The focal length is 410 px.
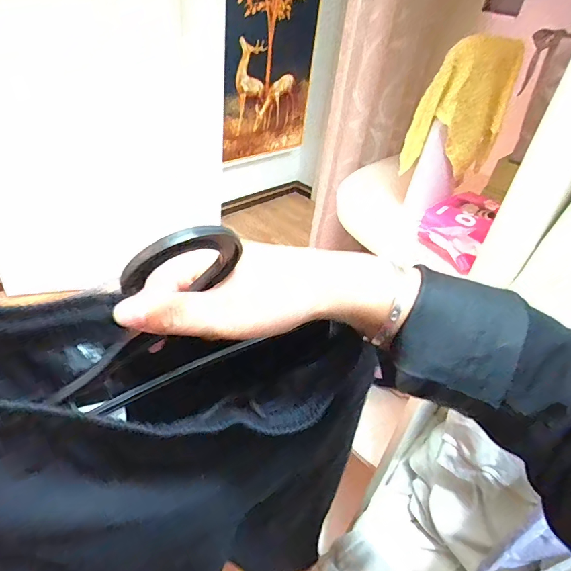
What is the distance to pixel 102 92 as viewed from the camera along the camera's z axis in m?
1.61

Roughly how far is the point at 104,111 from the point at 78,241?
23.69 inches

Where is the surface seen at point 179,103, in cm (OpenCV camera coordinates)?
(-44.8, -77.0, 174.2)

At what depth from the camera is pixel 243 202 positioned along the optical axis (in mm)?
2463

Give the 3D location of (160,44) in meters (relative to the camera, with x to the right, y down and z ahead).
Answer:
(-0.479, -0.922, 1.570)

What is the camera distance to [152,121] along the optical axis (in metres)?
1.76

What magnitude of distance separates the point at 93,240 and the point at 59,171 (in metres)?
0.34

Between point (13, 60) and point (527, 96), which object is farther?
point (13, 60)

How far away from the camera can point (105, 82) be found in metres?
1.60

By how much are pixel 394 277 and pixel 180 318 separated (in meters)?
0.13

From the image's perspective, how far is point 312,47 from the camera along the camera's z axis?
2487mm

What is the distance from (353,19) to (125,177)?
1.37 m

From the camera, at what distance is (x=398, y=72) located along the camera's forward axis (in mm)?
831

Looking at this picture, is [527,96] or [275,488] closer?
[275,488]

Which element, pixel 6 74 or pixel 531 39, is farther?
pixel 6 74

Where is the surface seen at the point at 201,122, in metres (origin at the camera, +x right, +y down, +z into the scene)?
(-0.370, -0.721, 1.820)

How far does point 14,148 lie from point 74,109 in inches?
11.08

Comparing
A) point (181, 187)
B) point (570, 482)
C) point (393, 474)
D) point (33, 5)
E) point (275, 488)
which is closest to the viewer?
point (570, 482)

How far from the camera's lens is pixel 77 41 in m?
1.49

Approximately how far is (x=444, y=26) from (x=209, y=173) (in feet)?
4.39

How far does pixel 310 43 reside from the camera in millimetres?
2484

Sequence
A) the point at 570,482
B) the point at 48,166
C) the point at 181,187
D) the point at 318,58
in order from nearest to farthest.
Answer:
the point at 570,482 < the point at 48,166 < the point at 181,187 < the point at 318,58

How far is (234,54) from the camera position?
2.12m
